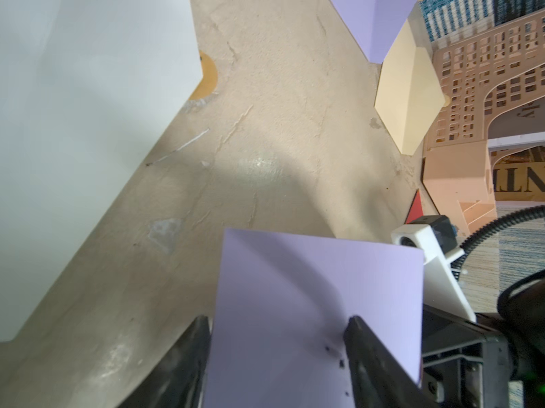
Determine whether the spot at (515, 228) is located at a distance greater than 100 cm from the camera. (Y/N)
N.
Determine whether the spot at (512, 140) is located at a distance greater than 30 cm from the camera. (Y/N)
Y.
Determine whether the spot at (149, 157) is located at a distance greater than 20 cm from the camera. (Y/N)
N.
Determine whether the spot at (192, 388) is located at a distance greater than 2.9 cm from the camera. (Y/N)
Y.
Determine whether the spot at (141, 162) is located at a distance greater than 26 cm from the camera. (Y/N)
N.
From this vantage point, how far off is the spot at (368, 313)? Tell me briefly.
Estimated at 10.0 cm.
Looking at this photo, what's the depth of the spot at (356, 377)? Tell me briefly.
8.7 cm from the camera.
